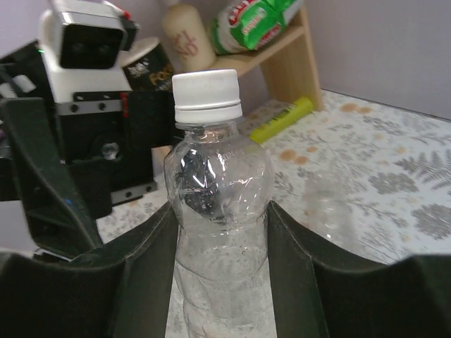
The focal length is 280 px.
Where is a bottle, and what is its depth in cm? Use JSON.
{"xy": [218, 172], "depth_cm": 11.9}
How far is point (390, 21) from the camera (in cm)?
52.9
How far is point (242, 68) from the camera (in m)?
0.53
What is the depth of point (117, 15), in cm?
19.7
